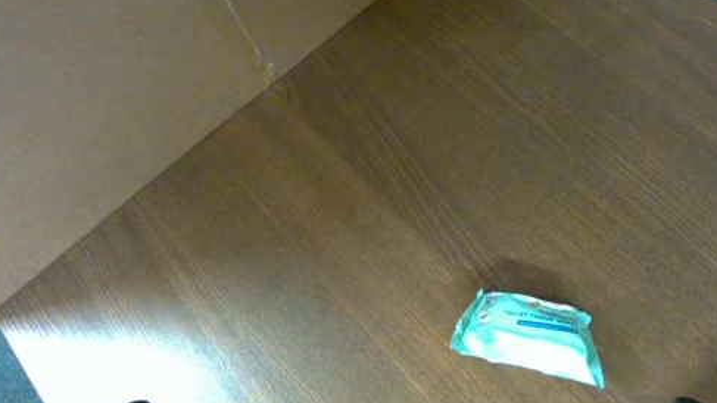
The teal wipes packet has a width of 6 centimeters.
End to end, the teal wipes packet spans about 11 centimeters.
